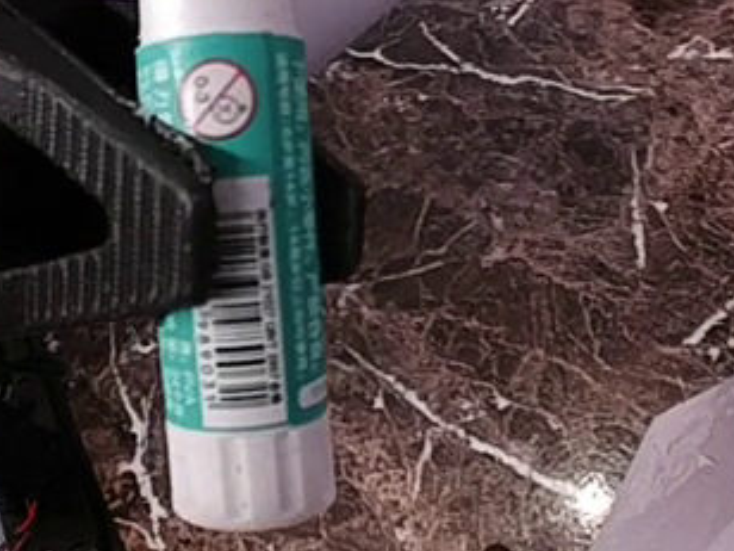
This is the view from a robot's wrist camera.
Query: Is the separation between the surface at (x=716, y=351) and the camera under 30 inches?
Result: yes
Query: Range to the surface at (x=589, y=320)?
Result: 16.3 inches
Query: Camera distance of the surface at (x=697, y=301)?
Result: 15.3 inches
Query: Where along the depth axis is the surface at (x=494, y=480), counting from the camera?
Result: 15.2 inches
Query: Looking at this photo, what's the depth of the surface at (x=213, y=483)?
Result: 4.2 inches
